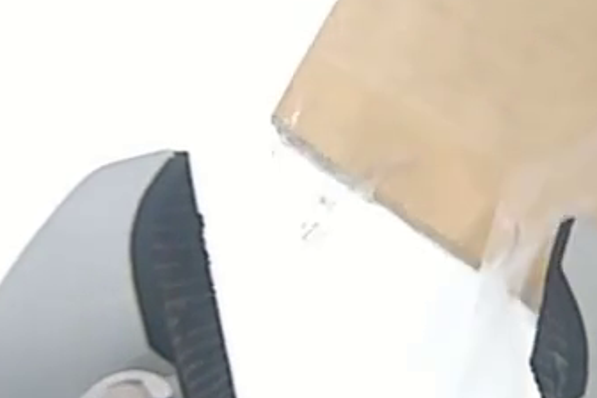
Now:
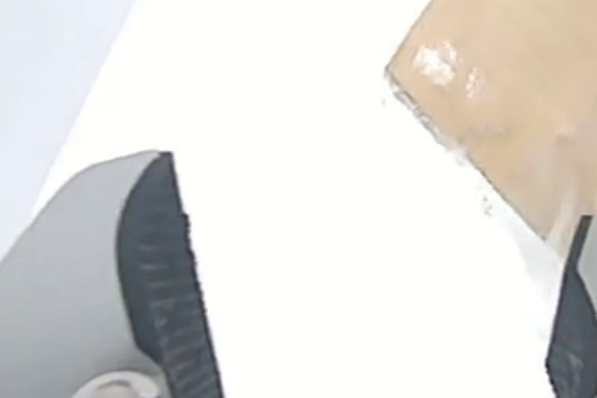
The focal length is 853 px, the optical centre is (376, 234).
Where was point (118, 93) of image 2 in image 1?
out of view
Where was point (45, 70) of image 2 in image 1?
out of view
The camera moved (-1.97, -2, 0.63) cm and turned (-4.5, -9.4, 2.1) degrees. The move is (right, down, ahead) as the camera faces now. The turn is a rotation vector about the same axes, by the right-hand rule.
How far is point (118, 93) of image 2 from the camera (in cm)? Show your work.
In image 1: out of view, so can't triangulate
Depth ≈ 53.6 cm
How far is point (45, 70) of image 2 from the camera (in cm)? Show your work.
In image 1: out of view, so can't triangulate
Depth ≈ 158.8 cm
